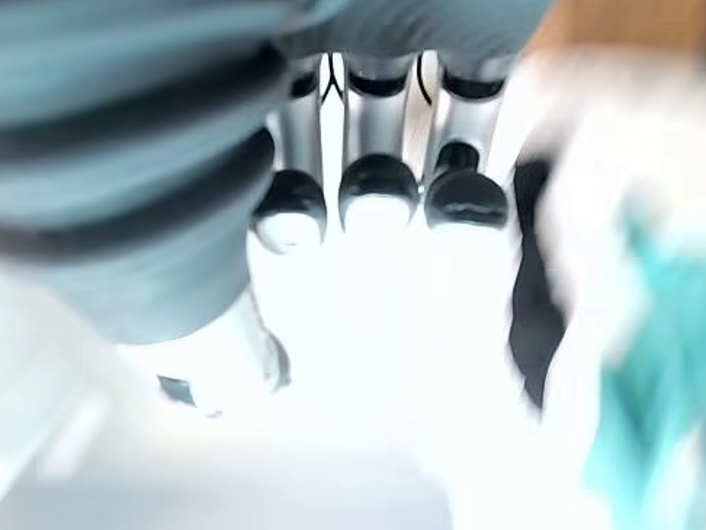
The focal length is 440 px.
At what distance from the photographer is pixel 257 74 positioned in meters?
0.064

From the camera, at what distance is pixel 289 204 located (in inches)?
4.44

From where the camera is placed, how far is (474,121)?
0.401ft

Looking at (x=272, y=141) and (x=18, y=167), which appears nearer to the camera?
(x=18, y=167)

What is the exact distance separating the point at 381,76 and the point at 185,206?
72 mm

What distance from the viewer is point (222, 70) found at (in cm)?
5.9

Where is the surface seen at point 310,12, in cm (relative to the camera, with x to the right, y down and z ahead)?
(-0.6, -3.7, 6.2)

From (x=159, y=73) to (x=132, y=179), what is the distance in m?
0.014

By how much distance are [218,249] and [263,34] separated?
0.037 metres

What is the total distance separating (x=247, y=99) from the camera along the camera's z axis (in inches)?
2.42

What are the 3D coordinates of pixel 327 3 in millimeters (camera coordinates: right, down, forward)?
(-4, -38, 62)

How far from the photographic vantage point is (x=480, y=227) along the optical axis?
111 mm

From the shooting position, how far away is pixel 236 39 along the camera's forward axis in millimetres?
57

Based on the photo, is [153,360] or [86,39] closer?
[86,39]

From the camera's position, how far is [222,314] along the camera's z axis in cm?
11.8

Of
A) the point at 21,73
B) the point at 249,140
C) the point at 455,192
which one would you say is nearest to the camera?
the point at 21,73

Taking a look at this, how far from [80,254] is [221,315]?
0.059m

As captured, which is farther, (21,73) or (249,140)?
(249,140)

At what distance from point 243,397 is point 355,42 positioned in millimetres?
128

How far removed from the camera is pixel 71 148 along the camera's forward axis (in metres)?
0.049

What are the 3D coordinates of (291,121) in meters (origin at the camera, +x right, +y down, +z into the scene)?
(-0.017, -0.040, 0.119)

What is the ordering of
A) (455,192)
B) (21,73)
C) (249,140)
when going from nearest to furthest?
(21,73) → (249,140) → (455,192)
